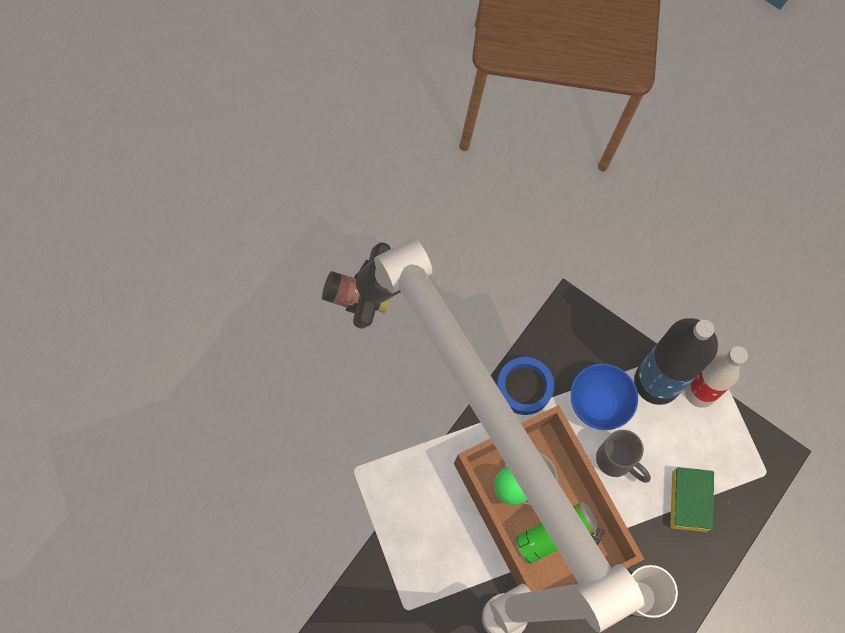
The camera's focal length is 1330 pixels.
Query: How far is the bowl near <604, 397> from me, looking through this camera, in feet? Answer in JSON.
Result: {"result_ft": 7.9}
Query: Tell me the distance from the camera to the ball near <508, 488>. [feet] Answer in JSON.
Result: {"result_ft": 7.4}
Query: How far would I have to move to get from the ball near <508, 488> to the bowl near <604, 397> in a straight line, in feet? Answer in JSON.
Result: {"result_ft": 0.9}
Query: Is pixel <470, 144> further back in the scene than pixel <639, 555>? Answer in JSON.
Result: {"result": true}
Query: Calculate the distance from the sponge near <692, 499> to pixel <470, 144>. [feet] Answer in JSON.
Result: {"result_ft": 5.0}
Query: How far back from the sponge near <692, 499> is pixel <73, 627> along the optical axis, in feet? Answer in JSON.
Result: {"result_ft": 2.6}
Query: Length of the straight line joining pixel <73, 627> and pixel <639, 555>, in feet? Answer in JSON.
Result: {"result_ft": 4.9}
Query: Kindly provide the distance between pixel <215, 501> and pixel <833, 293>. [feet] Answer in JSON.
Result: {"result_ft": 5.6}
